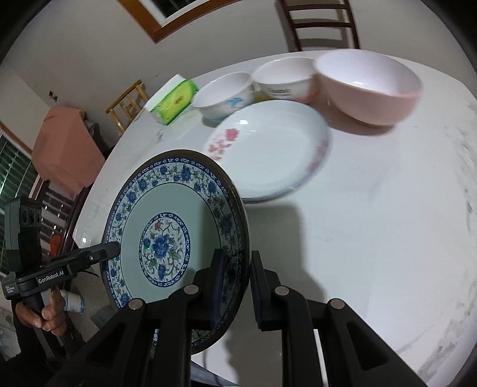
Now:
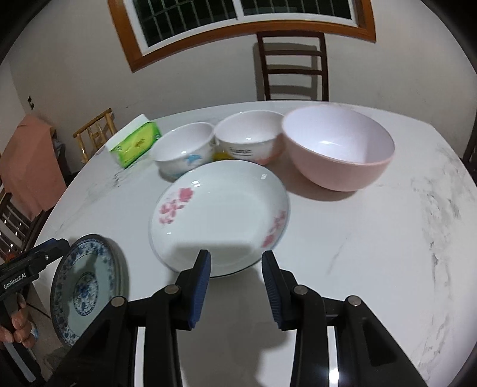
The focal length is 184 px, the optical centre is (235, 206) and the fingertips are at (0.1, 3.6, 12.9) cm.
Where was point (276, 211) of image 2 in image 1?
[319, 141]
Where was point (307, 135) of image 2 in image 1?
[341, 73]
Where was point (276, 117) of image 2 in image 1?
[309, 61]
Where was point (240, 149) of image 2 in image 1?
[279, 89]
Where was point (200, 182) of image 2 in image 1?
[245, 121]
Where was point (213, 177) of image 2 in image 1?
[257, 116]
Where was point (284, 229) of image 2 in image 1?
[327, 155]
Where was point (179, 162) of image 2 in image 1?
[223, 105]
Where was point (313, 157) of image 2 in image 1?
[350, 91]
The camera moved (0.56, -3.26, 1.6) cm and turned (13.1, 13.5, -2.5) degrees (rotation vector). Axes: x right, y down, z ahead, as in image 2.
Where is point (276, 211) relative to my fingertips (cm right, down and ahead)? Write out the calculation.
In image 1: (319, 141)
Lens distortion: too large to triangulate
Estimated depth: about 20.7 cm
Right of the camera: about 4.7 cm
Down from the camera: about 0.7 cm
Offset = (right, down, depth) - fingertips = (4.7, 0.7, 20.7) - (0.1, 3.6, 12.9) = (4.6, -2.9, 7.8) cm
Between the fingers? no
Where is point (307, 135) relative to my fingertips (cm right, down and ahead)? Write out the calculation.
In image 1: (341, 73)
Lens distortion: too large to triangulate
Estimated depth: about 24.6 cm
Right of the camera: about 10.8 cm
Down from the camera: about -10.6 cm
Offset = (right, down, depth) - fingertips = (10.8, -10.6, 24.6) - (0.1, 3.6, 12.9) = (10.7, -14.2, 11.7) cm
Between the fingers? no
